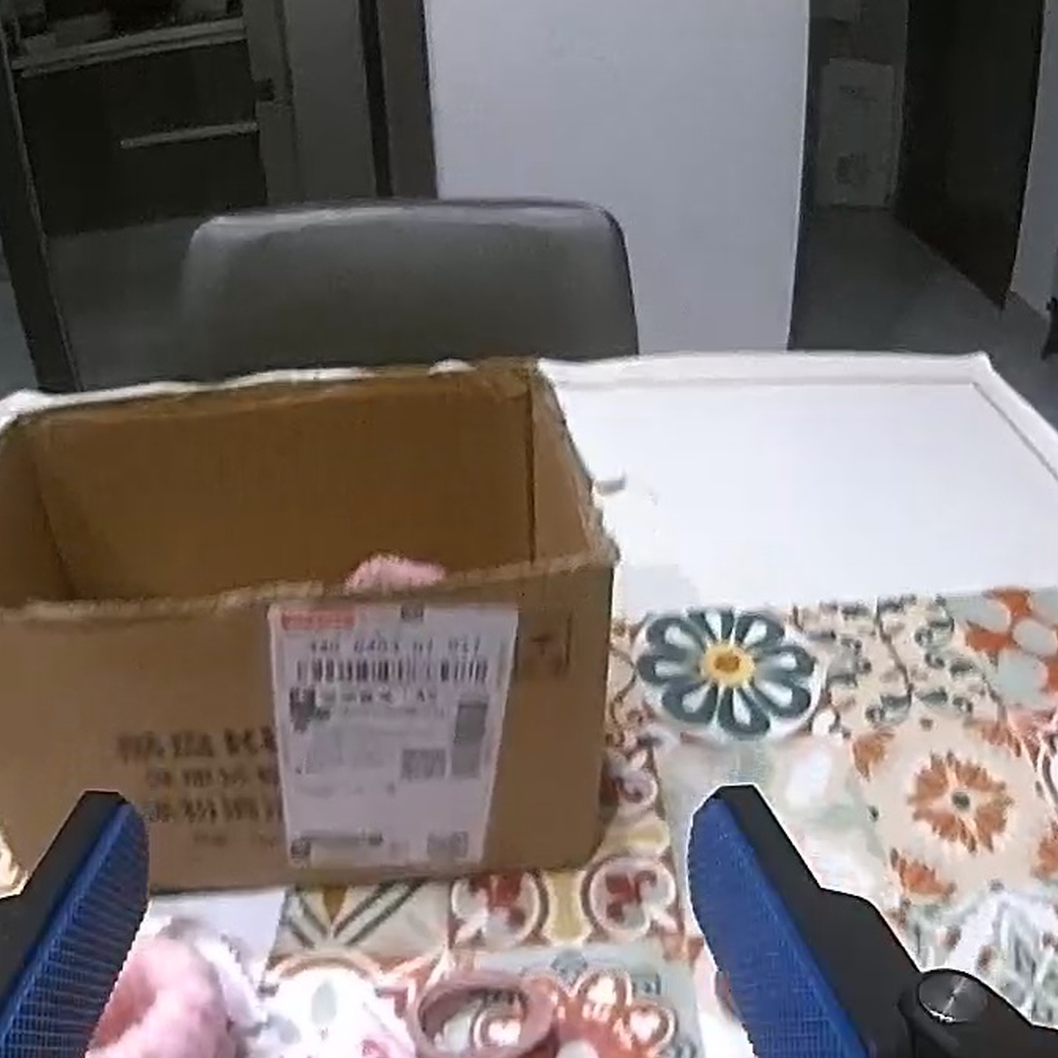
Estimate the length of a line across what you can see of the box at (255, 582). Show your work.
Actual size ≈ 20.6 cm
Edge pixels: (242, 387), (275, 883)
Apparent size = √((275 - 242)² + (883 - 387)²) = 497 px
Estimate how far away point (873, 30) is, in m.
2.952
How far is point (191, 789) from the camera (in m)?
0.332
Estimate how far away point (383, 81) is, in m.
1.374
